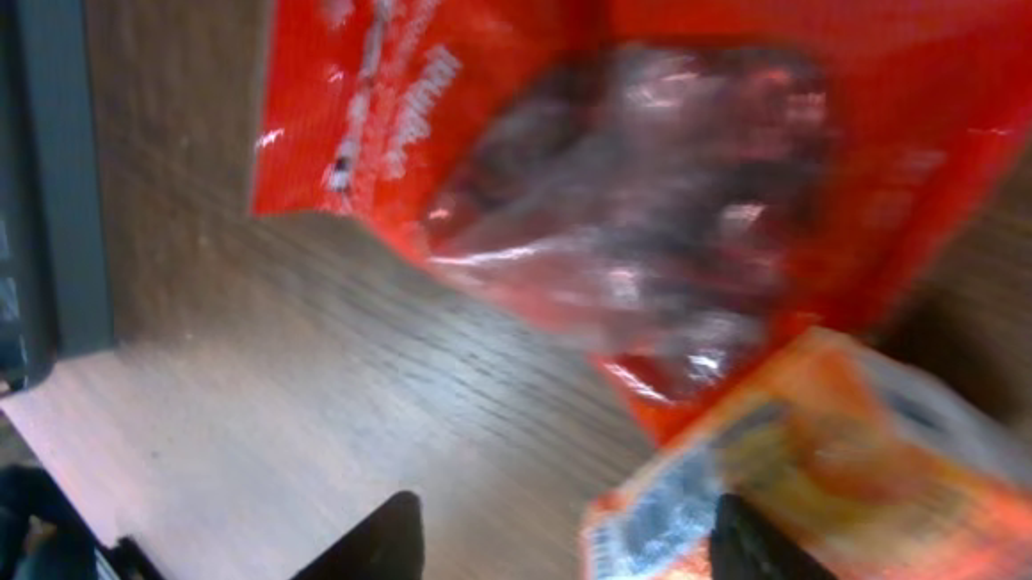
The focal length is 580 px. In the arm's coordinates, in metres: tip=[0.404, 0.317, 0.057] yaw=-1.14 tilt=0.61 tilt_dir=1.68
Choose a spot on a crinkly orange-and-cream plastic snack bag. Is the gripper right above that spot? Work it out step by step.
Crinkly orange-and-cream plastic snack bag: at (886, 475)
Spot straight below the gripper: (631, 463)
Gap right in the picture ≈ 0.044 m
Gap up in the picture ≈ 0.012 m (measured parallel to the ground, though from here the point appears below the landing spot)
Picture right, in the arm's axes = (cos(yaw), sin(yaw)) = (cos(-1.14), sin(-1.14)) = (0.418, -0.909)
Picture up, in the arm's axes = (-sin(yaw), cos(yaw)) = (0.909, 0.418)
Move = gap right · picture right + gap up · picture up = 0.044 · (0.418, -0.909) + 0.012 · (0.909, 0.418) = (0.029, -0.035) m
New position = tip + move = (0.404, 0.317) + (0.029, -0.035) = (0.433, 0.282) m
Distance to move = √(0.029² + (-0.035)²) = 0.045 m
Lined up (within 0.02 m)? 0.045 ≥ 0.02, so no
